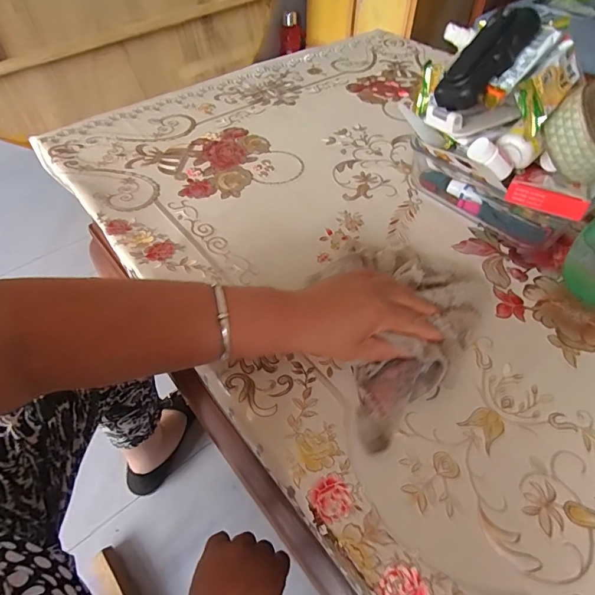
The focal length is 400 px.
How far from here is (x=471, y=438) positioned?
0.329 metres

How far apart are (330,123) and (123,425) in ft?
1.863

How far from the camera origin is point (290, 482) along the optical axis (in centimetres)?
31.1

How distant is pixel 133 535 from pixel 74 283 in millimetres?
632

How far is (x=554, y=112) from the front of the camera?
1.282ft

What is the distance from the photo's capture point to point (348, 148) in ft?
2.000

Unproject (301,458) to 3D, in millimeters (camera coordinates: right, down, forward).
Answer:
(4, 128, 320)

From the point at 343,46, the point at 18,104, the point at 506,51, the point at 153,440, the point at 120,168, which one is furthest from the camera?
the point at 18,104

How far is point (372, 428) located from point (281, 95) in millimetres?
614

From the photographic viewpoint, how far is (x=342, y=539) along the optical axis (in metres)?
0.284

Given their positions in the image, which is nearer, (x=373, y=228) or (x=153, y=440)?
(x=373, y=228)

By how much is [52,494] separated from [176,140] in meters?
0.500

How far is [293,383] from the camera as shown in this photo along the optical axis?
363 mm

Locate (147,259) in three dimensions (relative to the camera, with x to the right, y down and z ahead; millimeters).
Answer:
(-170, -43, 457)

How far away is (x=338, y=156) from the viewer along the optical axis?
0.598m

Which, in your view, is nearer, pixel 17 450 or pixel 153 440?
pixel 17 450

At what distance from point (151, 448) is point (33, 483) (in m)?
0.323

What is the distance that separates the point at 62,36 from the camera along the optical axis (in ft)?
3.770

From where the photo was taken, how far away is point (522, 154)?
1.350 ft

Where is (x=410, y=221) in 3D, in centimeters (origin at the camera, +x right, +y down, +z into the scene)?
(14.0, -9.5, 50.0)

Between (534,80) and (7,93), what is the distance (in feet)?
4.538

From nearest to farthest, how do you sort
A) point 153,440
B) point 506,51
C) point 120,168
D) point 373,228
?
point 506,51 → point 373,228 → point 120,168 → point 153,440

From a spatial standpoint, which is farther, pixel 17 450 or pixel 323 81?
pixel 323 81
